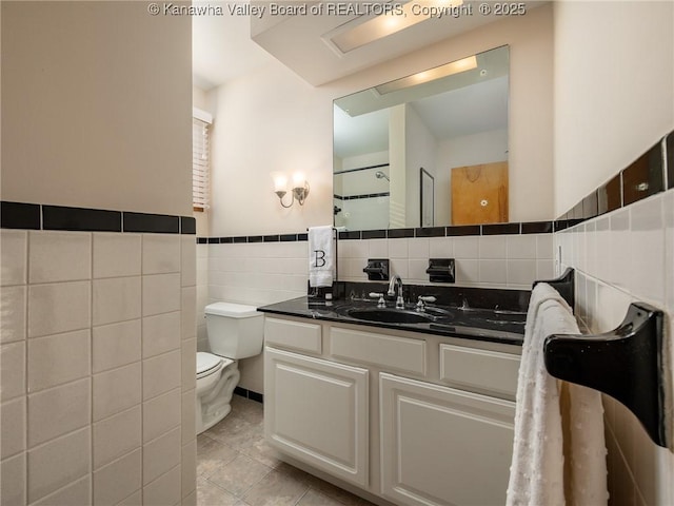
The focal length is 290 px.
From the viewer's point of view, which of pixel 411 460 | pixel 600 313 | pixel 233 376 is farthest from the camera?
pixel 233 376

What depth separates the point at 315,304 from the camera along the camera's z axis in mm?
1647

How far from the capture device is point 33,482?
62 cm

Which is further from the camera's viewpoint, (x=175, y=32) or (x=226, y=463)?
(x=226, y=463)

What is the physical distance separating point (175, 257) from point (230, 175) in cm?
166

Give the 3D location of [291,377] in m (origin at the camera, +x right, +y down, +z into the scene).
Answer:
(-0.23, 0.62, 1.42)

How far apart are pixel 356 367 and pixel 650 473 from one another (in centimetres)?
103

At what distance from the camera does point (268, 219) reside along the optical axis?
217 cm

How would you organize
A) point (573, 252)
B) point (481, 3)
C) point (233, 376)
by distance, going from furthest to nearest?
point (233, 376)
point (481, 3)
point (573, 252)

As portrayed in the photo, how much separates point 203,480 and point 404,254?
158 centimetres

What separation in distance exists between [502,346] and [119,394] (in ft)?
3.85

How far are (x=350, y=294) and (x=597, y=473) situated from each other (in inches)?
59.7

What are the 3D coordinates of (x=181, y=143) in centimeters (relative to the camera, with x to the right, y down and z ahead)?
(-50, -35, 91)

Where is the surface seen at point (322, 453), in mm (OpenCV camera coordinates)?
(-67, 941, 1337)

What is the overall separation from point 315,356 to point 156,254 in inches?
32.8

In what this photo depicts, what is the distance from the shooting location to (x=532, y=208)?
4.56ft

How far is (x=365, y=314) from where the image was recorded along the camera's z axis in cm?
154

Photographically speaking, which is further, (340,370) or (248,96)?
(248,96)

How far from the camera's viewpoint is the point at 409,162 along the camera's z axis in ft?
5.59

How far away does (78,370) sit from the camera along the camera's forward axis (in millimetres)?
691

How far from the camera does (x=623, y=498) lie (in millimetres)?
387

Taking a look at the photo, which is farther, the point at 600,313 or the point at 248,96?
the point at 248,96

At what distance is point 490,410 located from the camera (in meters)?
0.99
